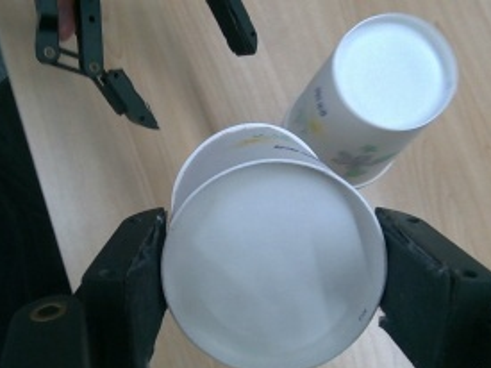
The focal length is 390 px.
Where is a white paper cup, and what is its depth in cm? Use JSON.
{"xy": [381, 88], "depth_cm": 16.5}
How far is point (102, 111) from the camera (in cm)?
34.5
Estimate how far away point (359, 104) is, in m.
0.163
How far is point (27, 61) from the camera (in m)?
0.352
